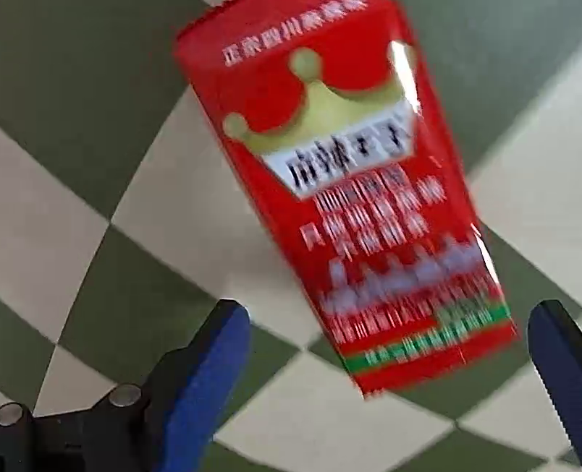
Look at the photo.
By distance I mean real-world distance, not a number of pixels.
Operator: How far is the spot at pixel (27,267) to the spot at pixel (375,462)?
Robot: Approximately 7.4 inches
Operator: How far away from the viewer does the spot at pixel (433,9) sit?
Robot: Approximately 4.2 inches
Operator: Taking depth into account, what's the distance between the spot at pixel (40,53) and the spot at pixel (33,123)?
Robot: Approximately 0.9 inches
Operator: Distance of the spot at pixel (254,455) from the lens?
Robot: Approximately 8.2 inches
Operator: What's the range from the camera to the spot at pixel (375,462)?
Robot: Approximately 8.1 inches
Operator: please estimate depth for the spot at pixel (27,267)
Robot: Approximately 6.4 inches
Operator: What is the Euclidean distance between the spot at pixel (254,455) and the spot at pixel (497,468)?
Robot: Approximately 5.4 inches
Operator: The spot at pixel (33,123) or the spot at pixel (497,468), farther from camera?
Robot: The spot at pixel (497,468)
